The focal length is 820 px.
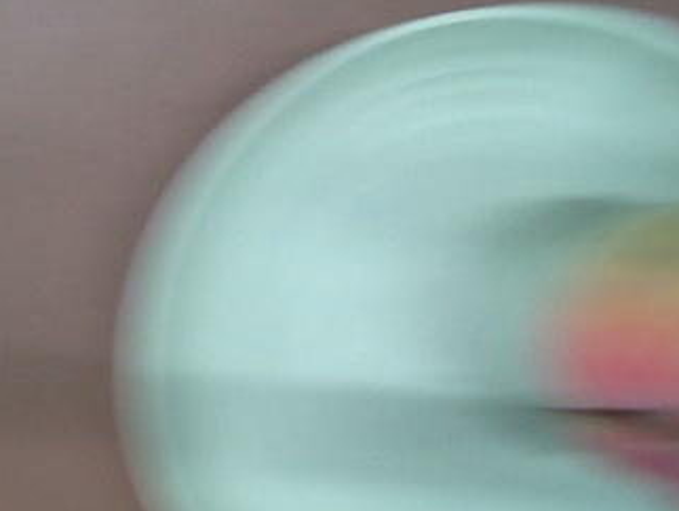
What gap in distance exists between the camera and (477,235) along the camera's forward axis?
24.9 cm

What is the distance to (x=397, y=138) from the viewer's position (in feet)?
0.79

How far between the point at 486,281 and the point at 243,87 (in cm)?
9.5

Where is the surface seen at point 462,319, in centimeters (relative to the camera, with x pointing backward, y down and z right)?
(-25.5, 2.0, 3.7)

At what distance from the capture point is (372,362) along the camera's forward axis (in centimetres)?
26.0

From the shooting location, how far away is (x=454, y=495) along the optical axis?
0.880 feet

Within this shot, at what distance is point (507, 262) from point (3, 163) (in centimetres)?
16.5

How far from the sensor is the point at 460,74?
233 millimetres

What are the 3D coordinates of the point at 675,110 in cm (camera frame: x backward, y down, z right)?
(-23.2, -4.0, 9.1)

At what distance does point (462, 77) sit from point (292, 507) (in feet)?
0.48

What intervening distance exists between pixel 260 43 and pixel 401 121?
0.166 ft

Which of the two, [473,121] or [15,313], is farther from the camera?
[15,313]

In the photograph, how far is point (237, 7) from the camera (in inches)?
9.76

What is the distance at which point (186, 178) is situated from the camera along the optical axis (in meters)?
0.26

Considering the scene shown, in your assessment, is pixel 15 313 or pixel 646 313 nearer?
pixel 646 313

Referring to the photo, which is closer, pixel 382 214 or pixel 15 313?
pixel 382 214

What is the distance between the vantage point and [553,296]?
25.1cm

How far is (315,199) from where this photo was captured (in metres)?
0.25

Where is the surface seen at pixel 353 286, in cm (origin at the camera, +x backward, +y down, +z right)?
(-25.5, 0.9, 0.4)

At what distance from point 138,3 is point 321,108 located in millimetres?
70

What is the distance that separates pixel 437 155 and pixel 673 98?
6.5cm
